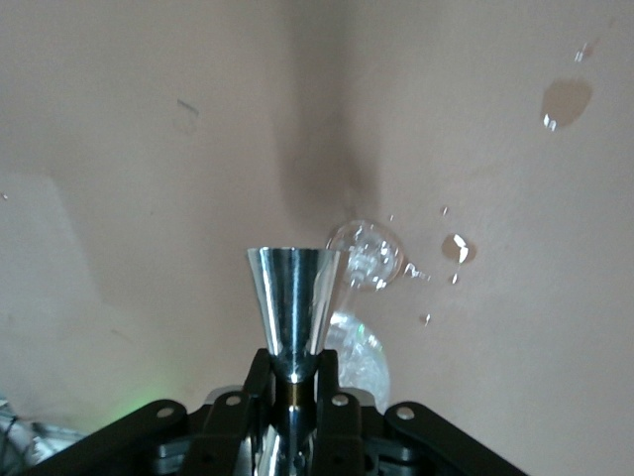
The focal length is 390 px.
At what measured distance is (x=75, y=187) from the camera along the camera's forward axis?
38.6 centimetres

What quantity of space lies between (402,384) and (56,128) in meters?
0.423

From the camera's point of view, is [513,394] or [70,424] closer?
[513,394]

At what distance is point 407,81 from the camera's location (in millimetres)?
260

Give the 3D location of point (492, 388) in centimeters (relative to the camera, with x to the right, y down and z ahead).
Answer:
(17.0, 14.3, 37.5)

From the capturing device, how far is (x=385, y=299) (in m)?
0.356

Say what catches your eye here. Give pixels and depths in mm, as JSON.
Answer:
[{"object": "small silvery jigger", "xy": [293, 294], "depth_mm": 133}]

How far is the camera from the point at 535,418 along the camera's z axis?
0.380 m

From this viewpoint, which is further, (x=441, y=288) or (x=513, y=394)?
(x=513, y=394)

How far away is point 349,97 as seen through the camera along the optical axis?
0.275 meters

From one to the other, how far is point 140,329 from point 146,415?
41.2cm

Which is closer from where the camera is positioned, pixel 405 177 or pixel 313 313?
pixel 313 313

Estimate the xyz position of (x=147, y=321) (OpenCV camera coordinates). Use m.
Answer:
(-0.211, 0.097, 0.465)

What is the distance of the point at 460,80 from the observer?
0.252 meters

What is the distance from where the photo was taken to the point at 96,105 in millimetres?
332

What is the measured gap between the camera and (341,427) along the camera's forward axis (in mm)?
102

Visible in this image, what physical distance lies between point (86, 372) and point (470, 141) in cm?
59.9

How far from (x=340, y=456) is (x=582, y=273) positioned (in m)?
0.288
